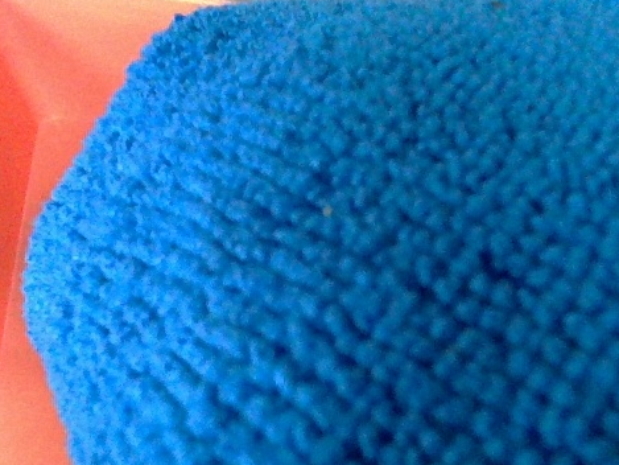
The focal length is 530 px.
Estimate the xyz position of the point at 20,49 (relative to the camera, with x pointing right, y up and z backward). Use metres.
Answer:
(-0.140, 0.089, -0.255)

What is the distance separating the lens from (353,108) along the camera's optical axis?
80 mm

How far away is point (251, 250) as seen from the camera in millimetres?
71

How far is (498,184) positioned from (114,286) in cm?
5.7

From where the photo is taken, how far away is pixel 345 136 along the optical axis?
77 mm

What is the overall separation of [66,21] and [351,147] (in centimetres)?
22.3

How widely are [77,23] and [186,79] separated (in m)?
0.191

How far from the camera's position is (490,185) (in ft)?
0.234

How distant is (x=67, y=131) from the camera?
306mm

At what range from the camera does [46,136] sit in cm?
30.2

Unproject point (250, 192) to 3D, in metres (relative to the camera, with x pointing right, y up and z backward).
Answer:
(-0.008, 0.006, -0.075)

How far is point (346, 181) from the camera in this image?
0.074 meters

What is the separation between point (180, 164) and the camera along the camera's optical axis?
0.080 metres

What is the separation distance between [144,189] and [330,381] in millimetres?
44

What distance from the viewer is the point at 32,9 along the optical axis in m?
0.238

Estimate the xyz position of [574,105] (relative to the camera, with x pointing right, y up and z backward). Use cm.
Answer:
(3.9, 1.9, -7.9)
